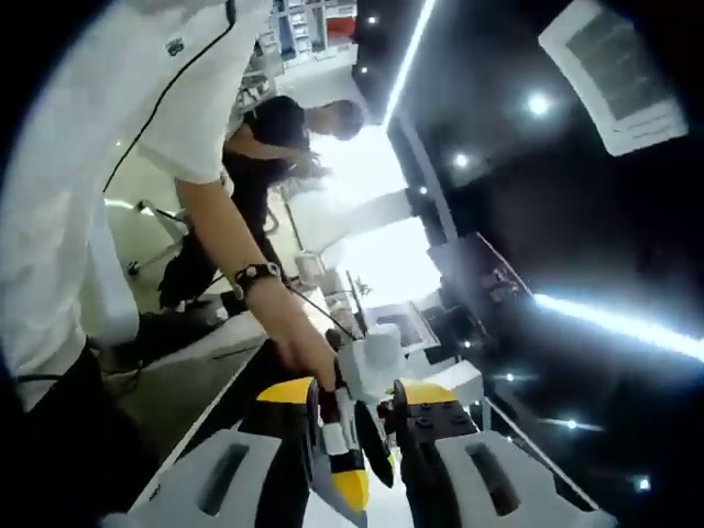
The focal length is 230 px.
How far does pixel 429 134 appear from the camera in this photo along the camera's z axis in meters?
3.134

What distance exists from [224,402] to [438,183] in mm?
4099

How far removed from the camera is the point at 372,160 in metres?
4.440

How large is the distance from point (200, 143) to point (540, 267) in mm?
2969

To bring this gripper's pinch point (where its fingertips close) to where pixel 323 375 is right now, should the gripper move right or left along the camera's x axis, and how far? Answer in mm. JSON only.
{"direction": "left", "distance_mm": 44}

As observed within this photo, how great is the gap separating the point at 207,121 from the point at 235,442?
321 millimetres

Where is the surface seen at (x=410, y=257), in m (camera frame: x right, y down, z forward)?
(1.142, -0.316, 4.710)

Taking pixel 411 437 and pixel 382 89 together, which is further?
pixel 382 89

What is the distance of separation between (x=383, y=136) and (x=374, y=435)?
5245mm

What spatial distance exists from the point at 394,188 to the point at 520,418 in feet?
16.936

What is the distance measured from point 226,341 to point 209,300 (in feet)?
1.112

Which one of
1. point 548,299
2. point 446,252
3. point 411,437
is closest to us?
point 411,437

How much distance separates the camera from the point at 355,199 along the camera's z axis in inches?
177.69

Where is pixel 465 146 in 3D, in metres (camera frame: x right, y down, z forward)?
(1.480, -1.698, 2.529)

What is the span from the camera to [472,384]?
374.1 cm

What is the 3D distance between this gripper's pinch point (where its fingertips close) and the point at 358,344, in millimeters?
114

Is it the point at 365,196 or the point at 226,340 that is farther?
the point at 365,196

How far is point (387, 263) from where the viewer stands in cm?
467.7

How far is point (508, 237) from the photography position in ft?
8.049

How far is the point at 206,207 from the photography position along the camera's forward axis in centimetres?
26.5

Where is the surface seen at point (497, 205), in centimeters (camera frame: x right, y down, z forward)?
(179.2, -85.9, 244.5)

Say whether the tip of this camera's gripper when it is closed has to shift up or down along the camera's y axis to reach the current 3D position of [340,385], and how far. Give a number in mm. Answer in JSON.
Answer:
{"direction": "down", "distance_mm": 58}

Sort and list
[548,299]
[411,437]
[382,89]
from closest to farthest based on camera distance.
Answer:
[411,437] → [548,299] → [382,89]

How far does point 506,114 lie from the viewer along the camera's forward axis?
1629mm

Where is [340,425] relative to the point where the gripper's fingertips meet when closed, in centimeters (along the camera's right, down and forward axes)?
(-2.5, 8.5, 5.4)

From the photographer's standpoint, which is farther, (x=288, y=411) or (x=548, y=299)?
(x=548, y=299)

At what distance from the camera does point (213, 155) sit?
0.250m
